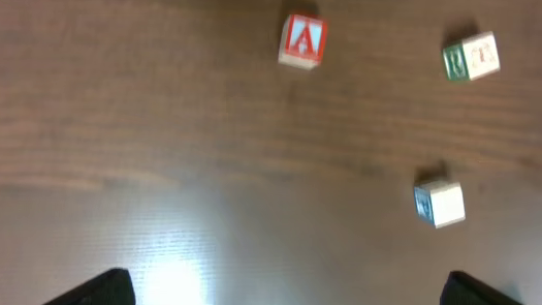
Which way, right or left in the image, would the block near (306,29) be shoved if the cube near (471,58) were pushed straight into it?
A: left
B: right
A

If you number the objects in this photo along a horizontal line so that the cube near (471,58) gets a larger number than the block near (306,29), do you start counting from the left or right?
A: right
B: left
B

